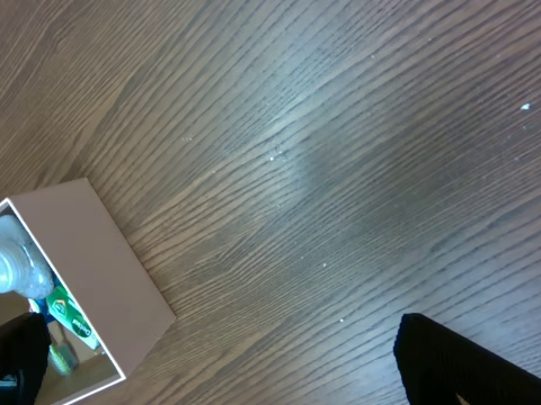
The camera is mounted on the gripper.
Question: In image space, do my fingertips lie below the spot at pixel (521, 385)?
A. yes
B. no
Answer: B

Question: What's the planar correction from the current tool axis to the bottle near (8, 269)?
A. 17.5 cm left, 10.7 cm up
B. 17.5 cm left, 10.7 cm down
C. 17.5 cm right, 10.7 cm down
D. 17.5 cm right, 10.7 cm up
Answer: B

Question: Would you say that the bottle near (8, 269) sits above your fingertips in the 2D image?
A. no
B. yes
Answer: B

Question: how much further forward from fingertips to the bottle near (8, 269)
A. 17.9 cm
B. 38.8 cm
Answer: A

